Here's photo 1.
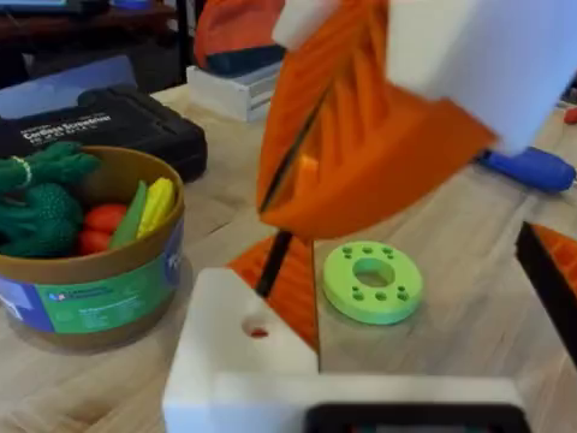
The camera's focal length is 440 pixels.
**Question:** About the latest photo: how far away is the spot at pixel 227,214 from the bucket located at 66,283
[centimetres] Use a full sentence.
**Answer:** The real-world distance between the bucket located at 66,283 and the spot at pixel 227,214 is approximately 21.2 cm.

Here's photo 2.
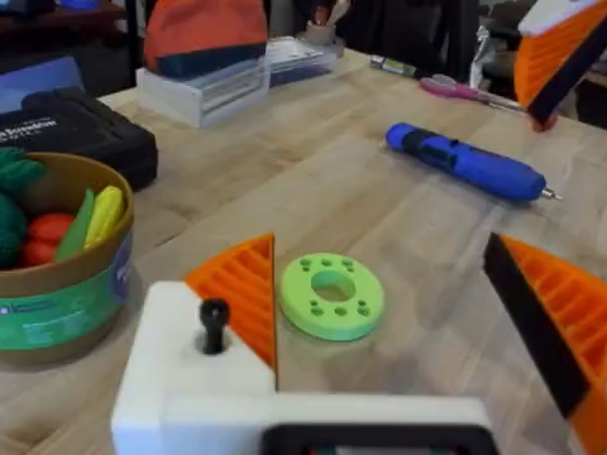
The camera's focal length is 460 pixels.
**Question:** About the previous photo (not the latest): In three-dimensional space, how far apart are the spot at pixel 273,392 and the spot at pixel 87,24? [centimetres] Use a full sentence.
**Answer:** distance from the spot at pixel 273,392 to the spot at pixel 87,24 is roughly 153.4 cm

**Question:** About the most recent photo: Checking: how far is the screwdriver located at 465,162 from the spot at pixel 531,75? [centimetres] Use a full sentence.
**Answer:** From the screwdriver located at 465,162 to the spot at pixel 531,75 it is 34.3 cm.

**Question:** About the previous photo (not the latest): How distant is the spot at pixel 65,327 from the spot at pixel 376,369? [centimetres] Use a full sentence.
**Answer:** The distance separating the spot at pixel 376,369 and the spot at pixel 65,327 is roughly 21.9 cm.

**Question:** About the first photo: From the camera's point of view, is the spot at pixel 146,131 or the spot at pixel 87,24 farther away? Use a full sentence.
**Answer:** Between the spot at pixel 87,24 and the spot at pixel 146,131, the one lying at greater depth is the spot at pixel 87,24.

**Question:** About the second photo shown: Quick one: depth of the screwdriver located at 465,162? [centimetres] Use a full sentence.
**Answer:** Measured from the camera, the screwdriver located at 465,162 is 59.3 cm away.

